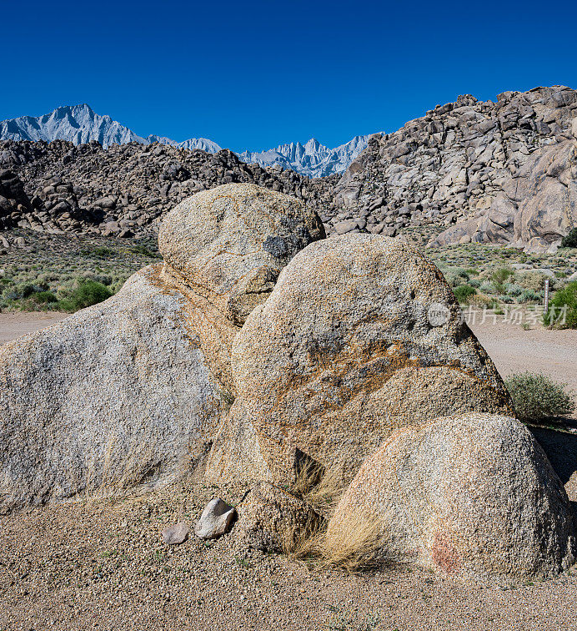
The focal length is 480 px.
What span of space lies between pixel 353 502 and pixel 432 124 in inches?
3266

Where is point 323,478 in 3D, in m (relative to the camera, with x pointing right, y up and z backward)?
(0.30, -1.39, -4.06)

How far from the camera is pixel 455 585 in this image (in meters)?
3.25

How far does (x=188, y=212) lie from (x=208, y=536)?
3.34m

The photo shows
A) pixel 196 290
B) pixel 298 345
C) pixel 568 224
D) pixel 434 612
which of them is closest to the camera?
pixel 434 612

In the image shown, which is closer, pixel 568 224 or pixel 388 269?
pixel 388 269

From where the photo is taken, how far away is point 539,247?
36.1 m

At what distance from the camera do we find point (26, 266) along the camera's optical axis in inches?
1276

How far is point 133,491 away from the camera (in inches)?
168

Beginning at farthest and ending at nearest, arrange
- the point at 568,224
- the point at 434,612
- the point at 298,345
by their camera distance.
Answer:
1. the point at 568,224
2. the point at 298,345
3. the point at 434,612

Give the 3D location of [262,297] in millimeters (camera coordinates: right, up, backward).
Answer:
(-267, 183, -4862)

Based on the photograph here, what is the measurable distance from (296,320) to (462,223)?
50.8 metres

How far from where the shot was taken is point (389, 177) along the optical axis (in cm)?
7792

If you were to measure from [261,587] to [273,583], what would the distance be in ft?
0.27

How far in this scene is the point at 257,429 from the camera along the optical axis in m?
4.16

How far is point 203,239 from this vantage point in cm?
520

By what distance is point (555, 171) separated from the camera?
37967 millimetres

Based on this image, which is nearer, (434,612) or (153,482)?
(434,612)

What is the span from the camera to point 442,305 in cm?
412

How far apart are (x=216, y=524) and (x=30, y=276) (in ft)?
93.4

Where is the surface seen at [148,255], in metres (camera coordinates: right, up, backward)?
(-13.31, 5.69, -45.60)

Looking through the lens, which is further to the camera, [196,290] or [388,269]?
[196,290]

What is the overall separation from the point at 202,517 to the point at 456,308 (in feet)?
9.03
